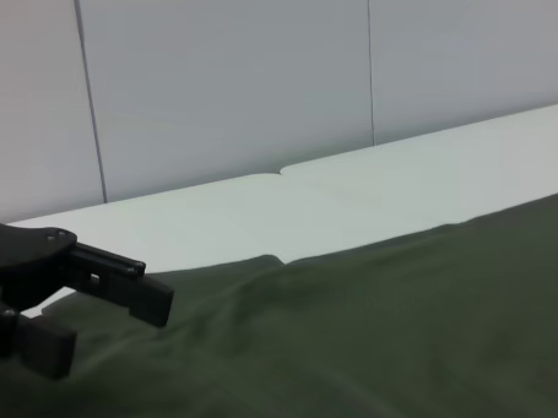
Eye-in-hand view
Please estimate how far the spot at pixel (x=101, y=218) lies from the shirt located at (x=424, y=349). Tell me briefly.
About 17.3 in apart.
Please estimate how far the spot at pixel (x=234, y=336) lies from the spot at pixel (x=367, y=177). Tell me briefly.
About 17.1 in apart.
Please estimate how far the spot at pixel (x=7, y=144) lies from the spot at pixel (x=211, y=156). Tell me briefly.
About 9.4 in apart.
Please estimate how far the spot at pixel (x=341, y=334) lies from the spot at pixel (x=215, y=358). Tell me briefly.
About 3.1 in apart.
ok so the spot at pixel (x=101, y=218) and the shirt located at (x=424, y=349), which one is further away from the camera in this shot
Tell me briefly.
The spot at pixel (x=101, y=218).
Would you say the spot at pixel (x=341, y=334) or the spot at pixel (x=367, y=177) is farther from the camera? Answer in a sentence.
It would be the spot at pixel (x=367, y=177).
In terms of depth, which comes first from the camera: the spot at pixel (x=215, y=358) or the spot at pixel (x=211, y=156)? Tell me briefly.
The spot at pixel (x=215, y=358), I think.
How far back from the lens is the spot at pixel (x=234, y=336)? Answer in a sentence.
The depth is 17.7 in.
